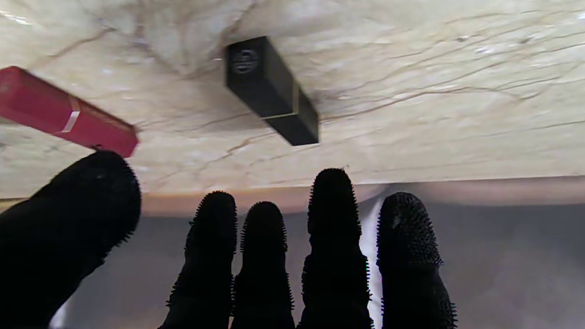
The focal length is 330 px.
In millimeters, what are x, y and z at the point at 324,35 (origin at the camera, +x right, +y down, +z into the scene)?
(12, -49, 129)

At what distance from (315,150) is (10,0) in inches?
8.23

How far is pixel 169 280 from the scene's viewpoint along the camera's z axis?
1.296 feet

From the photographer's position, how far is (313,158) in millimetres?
295

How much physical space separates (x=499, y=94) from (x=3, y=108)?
248 millimetres

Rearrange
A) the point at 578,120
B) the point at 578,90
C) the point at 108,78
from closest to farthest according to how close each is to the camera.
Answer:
the point at 108,78 → the point at 578,90 → the point at 578,120

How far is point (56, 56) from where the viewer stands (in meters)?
0.14

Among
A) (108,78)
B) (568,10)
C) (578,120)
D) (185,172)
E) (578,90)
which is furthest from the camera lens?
(185,172)

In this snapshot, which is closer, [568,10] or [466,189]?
[568,10]

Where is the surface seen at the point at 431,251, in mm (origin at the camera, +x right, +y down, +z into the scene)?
(45, 29, 111)

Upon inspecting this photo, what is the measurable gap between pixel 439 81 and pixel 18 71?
0.657 ft

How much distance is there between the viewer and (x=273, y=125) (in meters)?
0.17

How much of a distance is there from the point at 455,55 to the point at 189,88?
12.5 cm

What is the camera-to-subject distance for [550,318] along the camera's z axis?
32.8 cm

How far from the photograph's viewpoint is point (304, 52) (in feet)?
0.46

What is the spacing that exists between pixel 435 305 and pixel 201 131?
17.7 cm

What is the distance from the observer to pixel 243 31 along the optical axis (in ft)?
0.41

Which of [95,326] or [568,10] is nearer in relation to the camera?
[568,10]

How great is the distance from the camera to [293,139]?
0.19m

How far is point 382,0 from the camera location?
4.46 inches

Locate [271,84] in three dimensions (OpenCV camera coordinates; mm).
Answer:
(-9, -32, 136)

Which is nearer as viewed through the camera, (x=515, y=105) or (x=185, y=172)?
(x=515, y=105)
